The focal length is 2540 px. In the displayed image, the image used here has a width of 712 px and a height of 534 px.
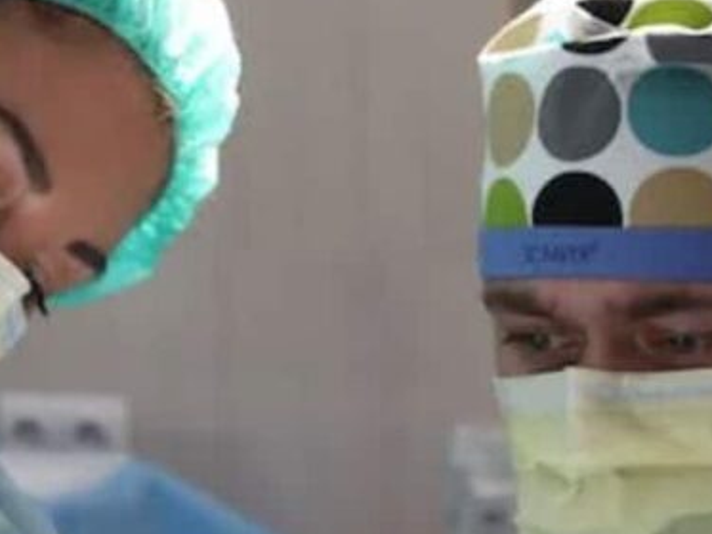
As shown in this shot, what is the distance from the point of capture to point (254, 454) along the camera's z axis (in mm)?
2581

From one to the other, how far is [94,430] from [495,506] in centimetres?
51

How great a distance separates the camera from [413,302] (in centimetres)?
251

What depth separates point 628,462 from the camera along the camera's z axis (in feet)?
5.03

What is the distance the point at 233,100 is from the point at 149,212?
97 millimetres

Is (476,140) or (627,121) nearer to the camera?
(627,121)

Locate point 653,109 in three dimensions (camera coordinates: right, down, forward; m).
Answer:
(0.18, -0.09, 1.53)

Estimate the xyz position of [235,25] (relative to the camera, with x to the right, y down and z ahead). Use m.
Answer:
(-0.12, -0.24, 2.54)

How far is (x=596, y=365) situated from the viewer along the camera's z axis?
154cm

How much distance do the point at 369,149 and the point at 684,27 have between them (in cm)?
98

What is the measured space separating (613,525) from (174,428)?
112cm

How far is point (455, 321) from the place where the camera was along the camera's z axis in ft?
8.20

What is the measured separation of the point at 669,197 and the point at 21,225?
39 cm

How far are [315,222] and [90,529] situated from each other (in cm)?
39

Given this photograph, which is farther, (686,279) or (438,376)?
(438,376)

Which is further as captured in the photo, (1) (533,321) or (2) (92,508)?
(2) (92,508)

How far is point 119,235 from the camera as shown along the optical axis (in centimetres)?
158

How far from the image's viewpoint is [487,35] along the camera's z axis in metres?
2.45

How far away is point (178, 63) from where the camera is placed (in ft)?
5.18

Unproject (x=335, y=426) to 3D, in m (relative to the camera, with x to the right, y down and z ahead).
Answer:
(-0.02, 0.16, 2.55)

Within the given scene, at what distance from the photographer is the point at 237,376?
8.48 feet
